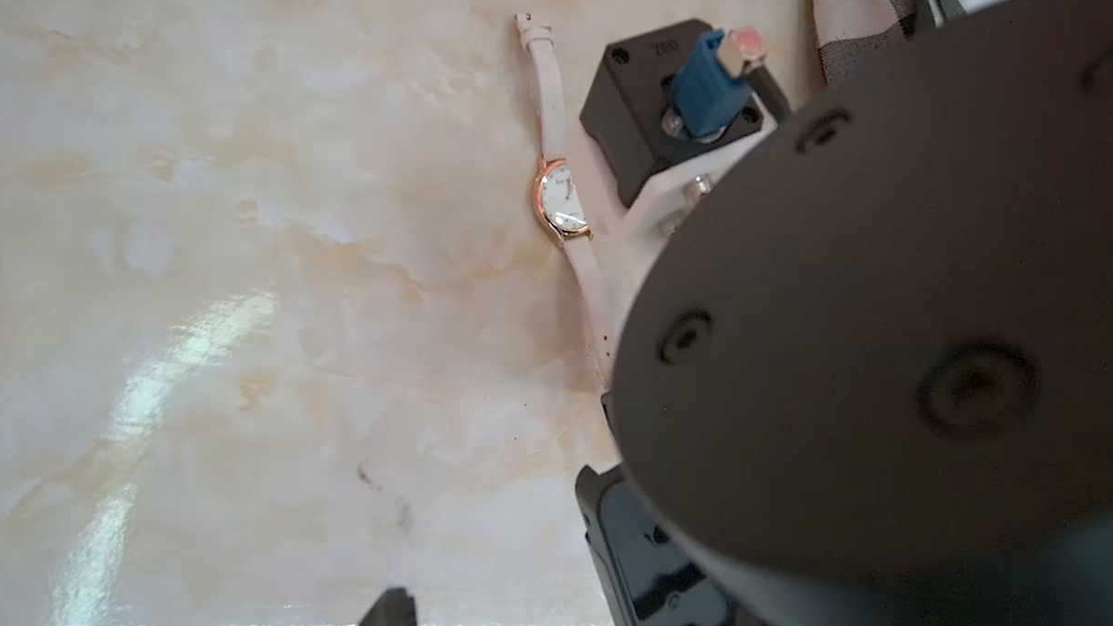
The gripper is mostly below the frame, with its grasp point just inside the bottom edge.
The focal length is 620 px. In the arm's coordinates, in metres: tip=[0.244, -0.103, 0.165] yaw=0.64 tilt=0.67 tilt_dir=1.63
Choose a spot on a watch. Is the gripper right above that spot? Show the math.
Watch: at (552, 183)
Spot straight below the gripper: (426, 442)
Gap right in the image ≈ 0.050 m
Gap up in the image ≈ 0.096 m
Image right, in the arm's axes = (cos(yaw), sin(yaw)) = (cos(0.64), sin(0.64)) = (0.802, 0.597)
Image up, in the arm's axes = (-sin(yaw), cos(yaw)) = (-0.597, 0.802)
Move = gap right · image right + gap up · image up = 0.050 · (0.802, 0.597) + 0.096 · (-0.597, 0.802) = (-0.017, 0.107) m
Goal = tip + move = (0.244, -0.103) + (-0.017, 0.107) = (0.227, 0.004) m
Distance to move = √((-0.017)² + 0.107²) = 0.108 m
Lined up (within 0.02 m)? 0.108 ≥ 0.02, so no
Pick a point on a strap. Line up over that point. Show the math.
Strap: at (534, 34)
Spot straight below the gripper: (426, 442)
Gap right in the image ≈ 0.041 m
Gap up in the image ≈ 0.154 m
Image right, in the arm's axes = (cos(yaw), sin(yaw)) = (cos(0.64), sin(0.64)) = (0.802, 0.597)
Image up, in the arm's axes = (-sin(yaw), cos(yaw)) = (-0.597, 0.802)
Move = gap right · image right + gap up · image up = 0.041 · (0.802, 0.597) + 0.154 · (-0.597, 0.802) = (-0.059, 0.148) m
Goal = tip + move = (0.244, -0.103) + (-0.059, 0.148) = (0.185, 0.045) m
Distance to move = √((-0.059)² + 0.148²) = 0.159 m
Already lined up (within 0.02 m)? 0.159 ≥ 0.02, so no
